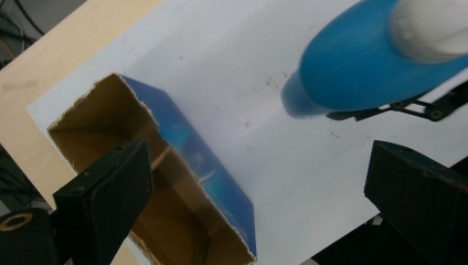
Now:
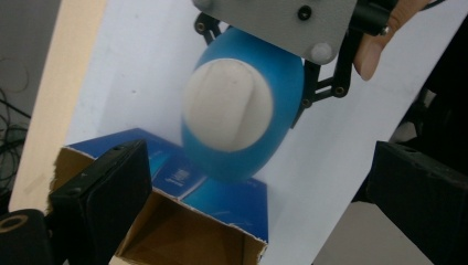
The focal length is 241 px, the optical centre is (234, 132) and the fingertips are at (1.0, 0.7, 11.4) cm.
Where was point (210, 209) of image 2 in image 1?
[220, 204]
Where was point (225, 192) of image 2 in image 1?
[229, 195]
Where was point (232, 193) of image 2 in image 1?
[233, 198]
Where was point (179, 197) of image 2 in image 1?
[199, 179]
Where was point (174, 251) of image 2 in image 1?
[156, 227]
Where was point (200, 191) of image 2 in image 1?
[212, 182]
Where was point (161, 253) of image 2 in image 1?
[144, 224]
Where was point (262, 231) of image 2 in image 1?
[252, 246]
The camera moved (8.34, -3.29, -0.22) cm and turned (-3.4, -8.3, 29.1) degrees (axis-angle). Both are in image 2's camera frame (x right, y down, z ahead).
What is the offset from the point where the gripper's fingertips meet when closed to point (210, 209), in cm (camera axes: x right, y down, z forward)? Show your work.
In image 1: (220, 204)
Lens distortion: small
Corrected for the turn = (220, 204) rotated by (3.4, 8.3, -29.1) degrees = (287, 179)
Parallax in x = 287 - 210 = 77 px
Pixels from centre = 287 - 234 = 53 px
Depth = (focal length * move right - pixels from centre * move ahead) / parallax = (241 * 8.34 - 53 * (-0.22)) / 77 = (2009.94 - (-11.66)) / 77 = 2021.6 / 77 = 26.3 cm
Right of the camera = (x - centre x) * depth / focal length = (210 - 234) * 26.3 / 241 = -2.6 cm
Down from the camera = (y - centre y) * depth / focal length = (209 - 132) * 26.3 / 241 = 8.4 cm
Offset = (right, down, depth) - fingertips = (-2.6, 8.4, 26.3) - (1.0, 0.7, 11.4) = (-3.6, 7.7, 14.9) cm
Is that point where the fingertips would close? no
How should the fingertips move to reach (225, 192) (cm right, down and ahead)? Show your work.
In image 1: (229, 195)
Lens distortion: small
Corrected for the turn = (229, 195) rotated by (3.4, 8.3, -29.1) degrees = (290, 167)
Parallax in x = 290 - 225 = 65 px
Pixels from centre = 290 - 234 = 56 px
Depth = (focal length * move right - pixels from centre * move ahead) / parallax = (241 * 8.34 - 56 * (-0.22)) / 65 = (2009.94 - (-12.32)) / 65 = 2022.26 / 65 = 31.1 cm
Right of the camera = (x - centre x) * depth / focal length = (225 - 234) * 31.1 / 241 = -1.2 cm
Down from the camera = (y - centre y) * depth / focal length = (192 - 132) * 31.1 / 241 = 7.7 cm
Offset = (right, down, depth) - fingertips = (-1.2, 7.7, 31.1) - (1.0, 0.7, 11.4) = (-2.2, 7.0, 19.7) cm
Is that point where the fingertips would close? no
